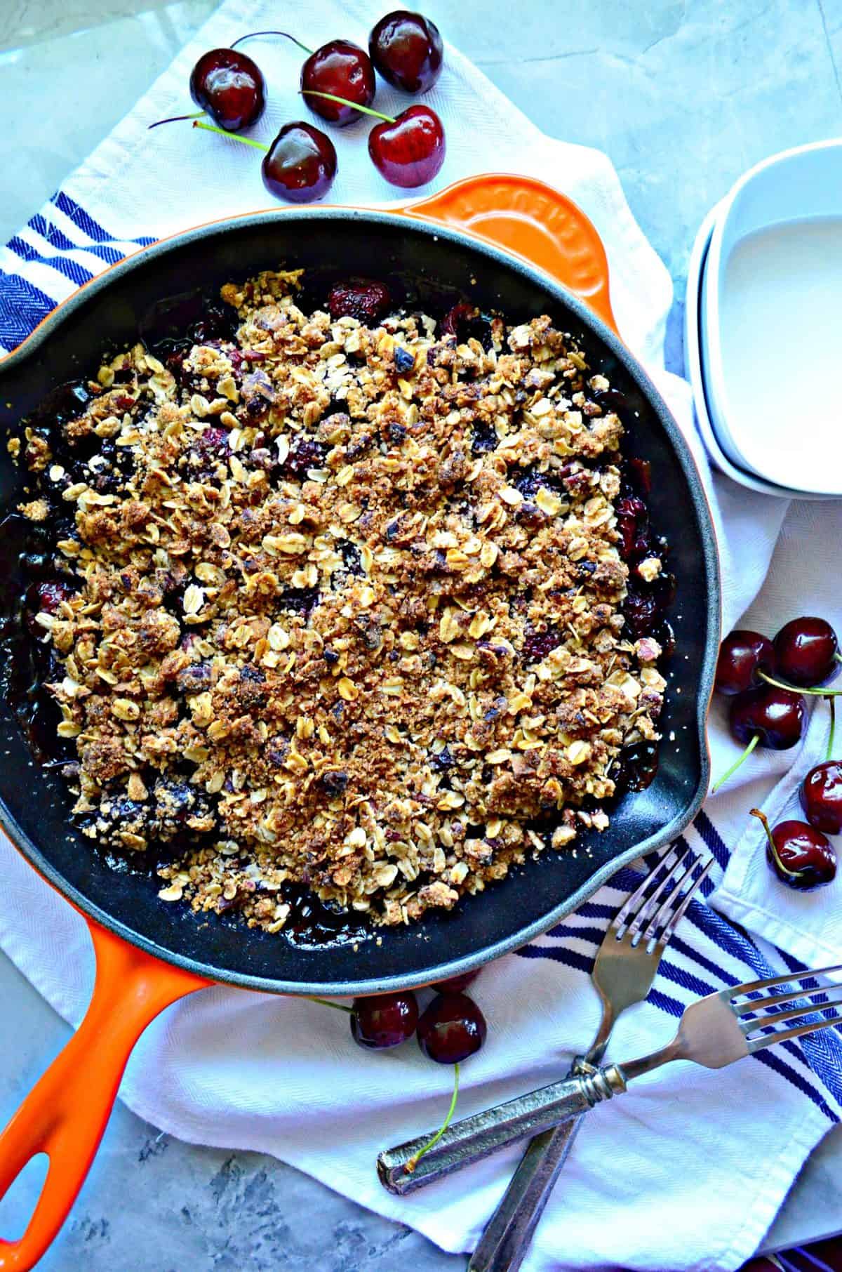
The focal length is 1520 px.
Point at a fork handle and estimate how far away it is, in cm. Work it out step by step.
Position in the image: (495, 1129)
Endpoints: (380, 1179), (622, 1075)
Size in the image = sqrt((622 - 380)^2 + (1179 - 1075)^2) = 263 px
Real size ≈ 8.9 cm
Depth = focal length * real size / size in the image = 1520 * 8.9 / 263 = 51.4 cm
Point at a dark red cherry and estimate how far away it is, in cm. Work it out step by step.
Position in the image: (339, 81)
Endpoints: (339, 40), (339, 126)
Size in the image = 126 - 40 = 86 px
Real size ≈ 2.9 cm
Depth = focal length * real size / size in the image = 1520 * 2.9 / 86 = 51.3 cm
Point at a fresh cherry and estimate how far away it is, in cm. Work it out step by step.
Position in the image: (402, 142)
Endpoints: (304, 89), (440, 167)
Size in the image = sqrt((440 - 304)^2 + (167 - 89)^2) = 157 px
Real size ≈ 5.3 cm
Depth = focal length * real size / size in the image = 1520 * 5.3 / 157 = 51.3 cm
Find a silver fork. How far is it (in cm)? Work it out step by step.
Position in the image: (615, 995)
Endpoints: (481, 1266), (691, 850)
Size in the image = sqrt((691 - 481)^2 + (1266 - 850)^2) = 466 px
Real size ≈ 15.9 cm
Depth = focal length * real size / size in the image = 1520 * 15.9 / 466 = 51.9 cm
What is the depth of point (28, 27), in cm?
53.3
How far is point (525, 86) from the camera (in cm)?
54.0
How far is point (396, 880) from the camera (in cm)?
48.6
